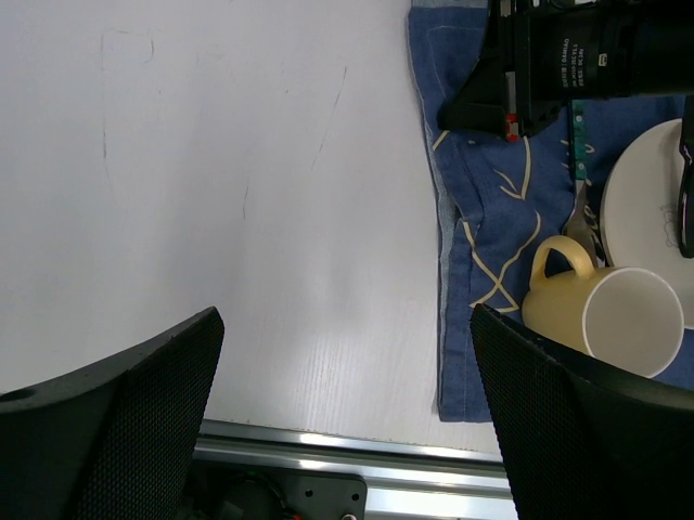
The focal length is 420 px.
sensor-to-point at 413,65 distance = 379 millimetres
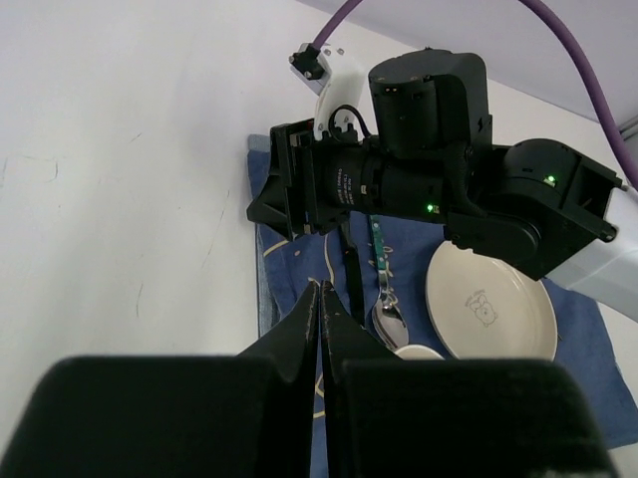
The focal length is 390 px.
sensor-to-point at 293,270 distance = 421 millimetres
